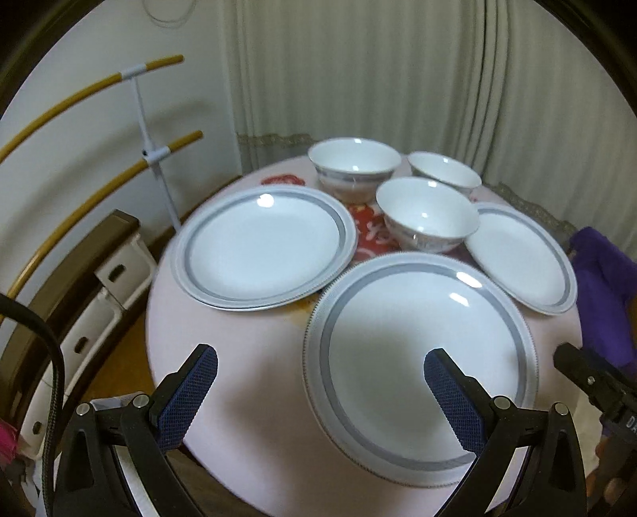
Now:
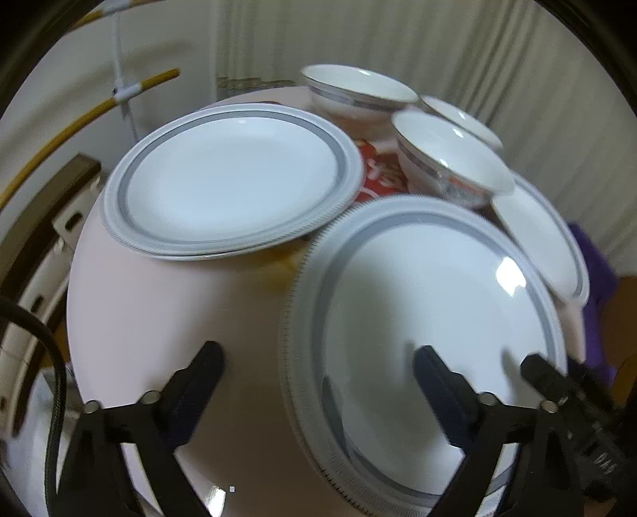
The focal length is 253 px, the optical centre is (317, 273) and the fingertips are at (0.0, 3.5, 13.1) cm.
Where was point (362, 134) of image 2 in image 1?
[362, 200]
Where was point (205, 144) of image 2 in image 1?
[242, 219]
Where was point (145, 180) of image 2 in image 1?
[202, 250]
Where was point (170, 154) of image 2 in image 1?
[218, 230]
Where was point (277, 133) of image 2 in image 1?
[294, 210]
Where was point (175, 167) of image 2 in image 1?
[224, 238]
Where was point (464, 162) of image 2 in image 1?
[437, 216]
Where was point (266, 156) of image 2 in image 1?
[288, 227]
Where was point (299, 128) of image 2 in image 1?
[309, 204]
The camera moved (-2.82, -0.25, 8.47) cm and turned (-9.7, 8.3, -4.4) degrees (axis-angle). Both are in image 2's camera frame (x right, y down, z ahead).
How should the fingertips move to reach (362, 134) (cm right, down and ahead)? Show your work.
Same point in image 1: (362, 200)
Lens distortion: too large to triangulate
Depth by eye: about 25.1 cm
Right of the camera: about 5.0 cm
Down from the camera: about -15.7 cm
From the fingertips = (right, down, depth) - fingertips = (5.0, -15.7, 25.1) - (0.0, 3.5, 13.1) = (5.0, -19.2, 12.0) cm
If I closed now, would that point be between the fingertips? no
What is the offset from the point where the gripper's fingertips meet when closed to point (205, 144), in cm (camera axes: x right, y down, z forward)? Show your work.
Same point in image 1: (242, 219)
Lens distortion: too large to triangulate
Depth by eye: about 20.1 cm
Right of the camera: about -10.7 cm
Down from the camera: about -12.4 cm
From the fingertips = (right, down, depth) - fingertips = (-10.7, -12.4, 20.1) - (0.0, 3.5, 13.1) = (-10.7, -15.9, 7.0) cm
If I closed now, would that point be between the fingertips? no
